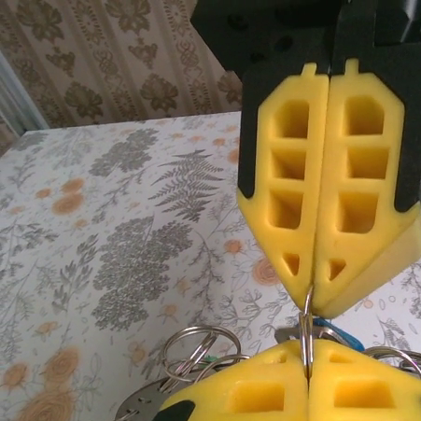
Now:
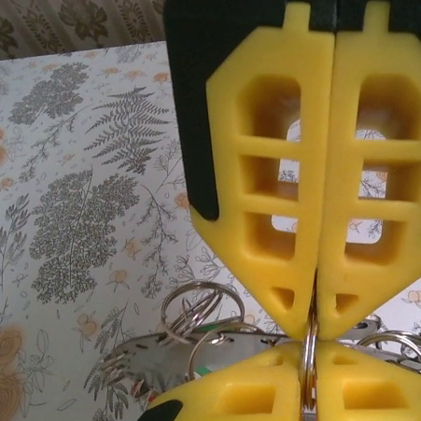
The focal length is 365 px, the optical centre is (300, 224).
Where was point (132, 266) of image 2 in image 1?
[181, 302]
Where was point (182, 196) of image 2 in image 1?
[230, 243]
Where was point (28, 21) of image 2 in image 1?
[115, 96]
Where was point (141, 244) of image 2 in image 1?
[191, 282]
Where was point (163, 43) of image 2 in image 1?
[223, 114]
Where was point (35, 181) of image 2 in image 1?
[105, 223]
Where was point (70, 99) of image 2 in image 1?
[140, 157]
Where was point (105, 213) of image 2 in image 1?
[161, 253]
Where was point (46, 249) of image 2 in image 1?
[107, 282]
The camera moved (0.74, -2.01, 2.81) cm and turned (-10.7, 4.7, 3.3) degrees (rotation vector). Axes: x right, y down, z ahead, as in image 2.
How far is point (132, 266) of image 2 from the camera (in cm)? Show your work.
In image 1: (181, 302)
Lens distortion: small
With the camera's turn undone = (181, 302) rotated by (10.7, -4.7, -3.3) degrees = (153, 242)
Shift in y = 242 − 266 = -24 px
Pixels from centre = 242 − 224 = 18 px
Depth = (focal length × move down − pixels from centre × move ahead) / shift = (365 × (-2.01) − 18 × 2.81) / (-24) = (-733.65 − 50.58) / (-24) = -784.23 / (-24) = 32.7 cm
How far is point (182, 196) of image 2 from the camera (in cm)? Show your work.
In image 1: (230, 243)
Lens distortion: small
With the camera's turn undone = (230, 243) rotated by (10.7, -4.7, -3.3) degrees = (197, 179)
Shift in y = 179 − 196 = -17 px
Pixels from centre = 179 − 224 = -45 px
Depth = (focal length × move down − pixels from centre × move ahead) / shift = (365 × (-2.01) − (-45) × 2.81) / (-17) = (-733.65 − (-126.45)) / (-17) = -607.2 / (-17) = 35.7 cm
